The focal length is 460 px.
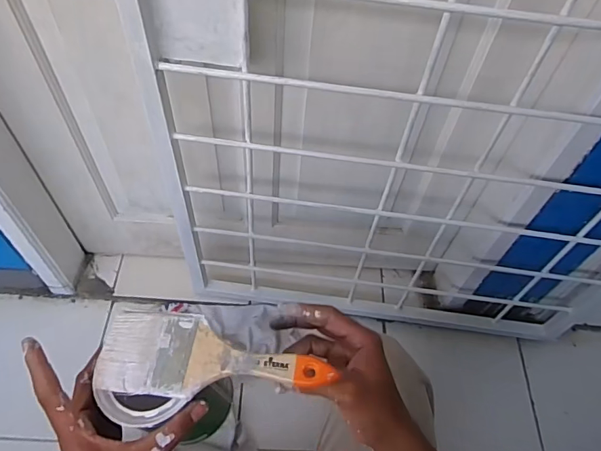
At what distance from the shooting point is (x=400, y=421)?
40.3 centimetres

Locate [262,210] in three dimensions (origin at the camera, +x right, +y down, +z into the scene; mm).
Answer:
(-75, -29, 916)

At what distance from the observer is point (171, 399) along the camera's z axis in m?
0.395

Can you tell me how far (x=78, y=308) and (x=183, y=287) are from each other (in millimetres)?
220

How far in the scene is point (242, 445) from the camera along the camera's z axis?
85.2 centimetres

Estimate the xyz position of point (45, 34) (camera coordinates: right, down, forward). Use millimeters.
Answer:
(-333, -249, 610)

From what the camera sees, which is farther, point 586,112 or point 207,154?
point 207,154

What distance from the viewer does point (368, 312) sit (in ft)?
3.263

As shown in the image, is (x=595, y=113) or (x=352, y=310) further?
(x=352, y=310)

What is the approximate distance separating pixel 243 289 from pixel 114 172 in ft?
1.174

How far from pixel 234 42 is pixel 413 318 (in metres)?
0.697

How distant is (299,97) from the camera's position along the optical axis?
684mm

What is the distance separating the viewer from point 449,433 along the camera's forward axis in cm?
93.2

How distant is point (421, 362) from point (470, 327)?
5.04 inches

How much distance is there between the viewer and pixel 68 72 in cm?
65.7

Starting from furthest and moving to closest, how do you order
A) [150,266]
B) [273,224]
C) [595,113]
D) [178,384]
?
1. [150,266]
2. [273,224]
3. [595,113]
4. [178,384]

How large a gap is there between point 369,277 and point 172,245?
1.482ft

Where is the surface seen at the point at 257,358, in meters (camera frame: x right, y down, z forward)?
(-0.037, 0.115, 0.395)

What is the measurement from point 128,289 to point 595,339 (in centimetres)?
104.3

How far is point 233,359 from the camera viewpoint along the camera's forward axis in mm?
394

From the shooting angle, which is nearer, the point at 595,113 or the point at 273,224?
the point at 595,113

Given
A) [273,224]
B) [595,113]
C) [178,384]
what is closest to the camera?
[178,384]

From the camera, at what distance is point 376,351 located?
1.416 feet
